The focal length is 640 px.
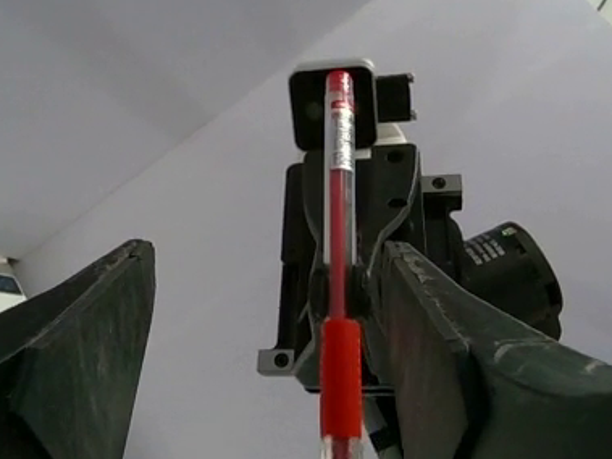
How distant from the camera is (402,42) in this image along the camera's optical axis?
970 mm

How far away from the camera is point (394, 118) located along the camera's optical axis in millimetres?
299

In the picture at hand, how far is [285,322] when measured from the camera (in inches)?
10.71

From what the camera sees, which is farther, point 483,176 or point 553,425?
point 483,176

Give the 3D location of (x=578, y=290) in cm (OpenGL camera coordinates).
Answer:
(36.4, -8.0, -86.1)

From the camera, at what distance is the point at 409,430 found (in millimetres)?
118

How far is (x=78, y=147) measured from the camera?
861mm

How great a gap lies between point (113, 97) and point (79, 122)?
0.178ft

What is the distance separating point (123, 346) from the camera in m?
0.124

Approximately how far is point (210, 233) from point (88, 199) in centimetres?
20.7

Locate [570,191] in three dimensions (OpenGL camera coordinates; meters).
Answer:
(0.367, 0.053, -0.886)

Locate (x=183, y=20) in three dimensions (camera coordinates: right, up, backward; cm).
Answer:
(-15.3, 26.0, -76.8)

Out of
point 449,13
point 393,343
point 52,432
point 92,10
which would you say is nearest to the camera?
point 52,432

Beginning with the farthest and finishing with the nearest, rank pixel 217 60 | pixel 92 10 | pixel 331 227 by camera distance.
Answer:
pixel 217 60 > pixel 92 10 > pixel 331 227

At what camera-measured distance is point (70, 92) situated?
2.479 feet

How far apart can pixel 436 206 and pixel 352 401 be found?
0.142m

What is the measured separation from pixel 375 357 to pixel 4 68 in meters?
0.601

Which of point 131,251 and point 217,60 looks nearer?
point 131,251

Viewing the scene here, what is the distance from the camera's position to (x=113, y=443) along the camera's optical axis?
4.73 inches

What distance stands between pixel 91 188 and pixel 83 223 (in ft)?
0.254

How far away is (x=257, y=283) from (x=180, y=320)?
0.130m

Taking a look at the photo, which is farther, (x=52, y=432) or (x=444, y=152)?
(x=444, y=152)

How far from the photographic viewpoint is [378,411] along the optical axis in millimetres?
354
